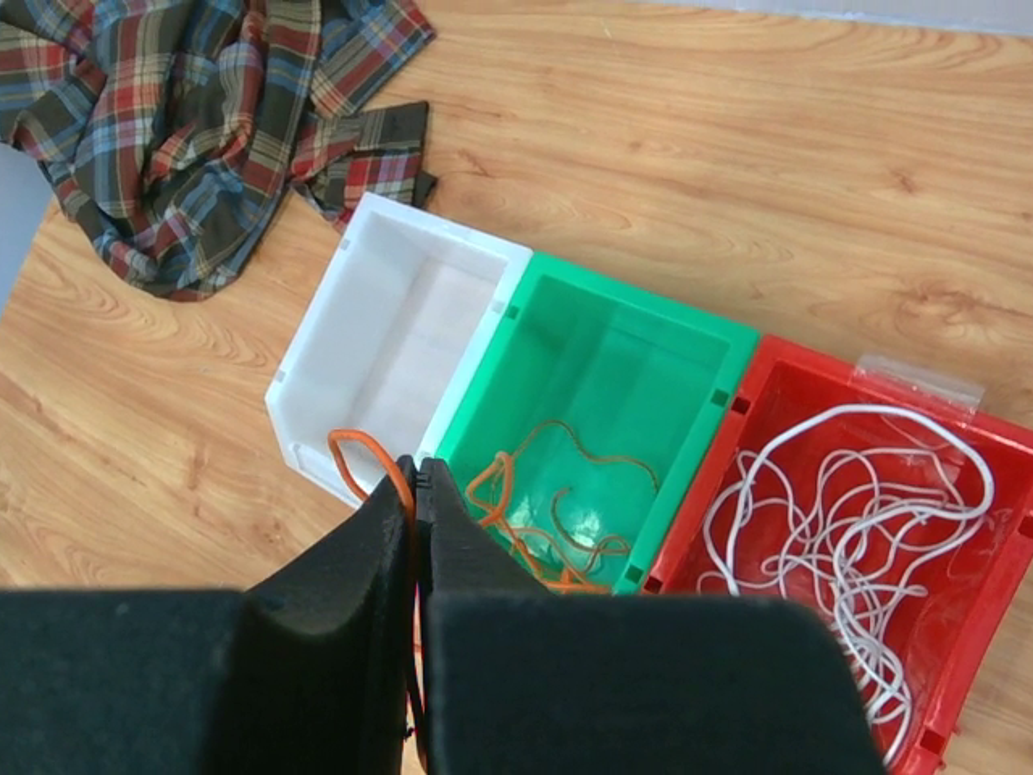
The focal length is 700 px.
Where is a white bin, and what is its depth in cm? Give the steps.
Location: (420, 278)
Opposite edges: (319, 483), (450, 222)
Apparent span = sqrt((450 - 319)**2 + (483 - 222)**2) = 292 px
Physical span ~ 18.6 cm
Depth = focal length * physical span / apparent span = 700 * 18.6 / 292 = 44.6 cm
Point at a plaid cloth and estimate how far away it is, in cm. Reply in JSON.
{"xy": [178, 104], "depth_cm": 57.1}
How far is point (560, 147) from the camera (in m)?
0.460
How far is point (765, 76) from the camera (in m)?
0.412
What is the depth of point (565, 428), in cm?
41.7
